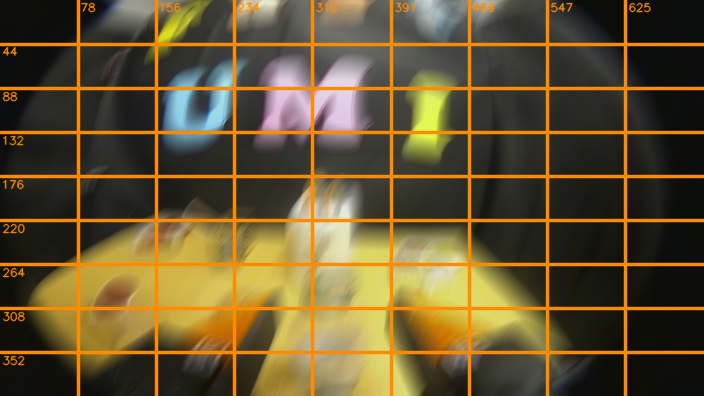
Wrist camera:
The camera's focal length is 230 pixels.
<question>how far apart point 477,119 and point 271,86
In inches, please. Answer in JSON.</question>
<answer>{"answer_in": 30.0}</answer>
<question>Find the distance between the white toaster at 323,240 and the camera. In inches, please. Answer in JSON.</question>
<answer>{"answer_in": 15.2}</answer>
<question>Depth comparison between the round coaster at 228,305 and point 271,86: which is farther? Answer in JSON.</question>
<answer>{"answer": "point 271,86"}</answer>
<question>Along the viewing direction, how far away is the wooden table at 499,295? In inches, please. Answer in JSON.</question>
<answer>{"answer_in": 14.0}</answer>
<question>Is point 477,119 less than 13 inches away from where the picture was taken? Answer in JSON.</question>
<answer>{"answer": false}</answer>
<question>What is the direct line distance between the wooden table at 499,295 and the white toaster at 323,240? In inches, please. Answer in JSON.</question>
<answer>{"answer_in": 15.2}</answer>
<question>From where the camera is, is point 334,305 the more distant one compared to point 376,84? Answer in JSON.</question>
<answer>{"answer": false}</answer>
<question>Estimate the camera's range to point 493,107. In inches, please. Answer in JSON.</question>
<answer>{"answer_in": 29.3}</answer>
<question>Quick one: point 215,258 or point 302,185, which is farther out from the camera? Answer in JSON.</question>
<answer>{"answer": "point 302,185"}</answer>
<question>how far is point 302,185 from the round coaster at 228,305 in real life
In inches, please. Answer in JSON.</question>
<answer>{"answer_in": 19.4}</answer>
